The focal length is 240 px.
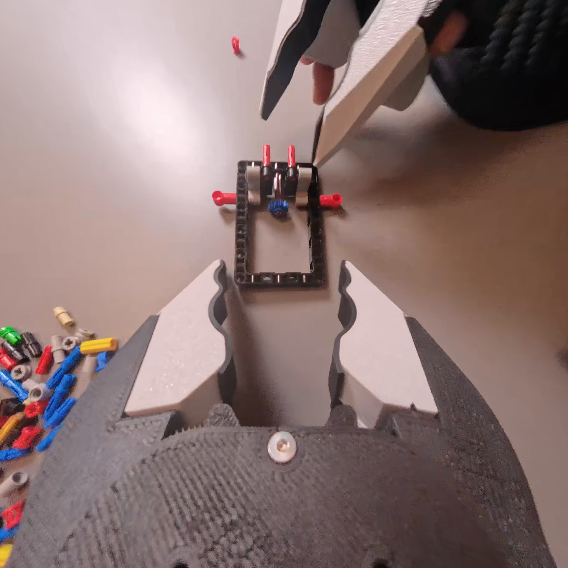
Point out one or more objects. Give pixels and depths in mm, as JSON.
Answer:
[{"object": "grey table", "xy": [107, 153], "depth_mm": 176}]

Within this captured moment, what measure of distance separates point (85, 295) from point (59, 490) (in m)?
0.134

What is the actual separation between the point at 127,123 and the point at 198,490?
0.779ft

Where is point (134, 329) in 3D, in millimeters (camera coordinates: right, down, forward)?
(-91, 27, 145)

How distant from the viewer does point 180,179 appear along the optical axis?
0.566ft

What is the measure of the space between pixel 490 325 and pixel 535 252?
0.067 meters

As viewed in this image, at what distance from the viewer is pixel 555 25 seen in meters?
0.196

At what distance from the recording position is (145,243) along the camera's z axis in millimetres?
159

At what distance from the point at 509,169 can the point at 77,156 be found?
0.325 meters

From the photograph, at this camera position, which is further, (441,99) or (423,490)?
(441,99)

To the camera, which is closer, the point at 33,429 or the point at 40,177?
the point at 33,429

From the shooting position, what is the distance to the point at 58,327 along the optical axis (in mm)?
144

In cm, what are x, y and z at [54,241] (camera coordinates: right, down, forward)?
(-15.1, -2.8, 15.7)

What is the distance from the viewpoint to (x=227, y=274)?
156mm

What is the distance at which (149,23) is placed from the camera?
0.211 m

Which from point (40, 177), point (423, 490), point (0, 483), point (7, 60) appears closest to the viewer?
point (423, 490)

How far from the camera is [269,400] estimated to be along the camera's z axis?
0.138m

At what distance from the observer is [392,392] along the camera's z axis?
0.213 ft
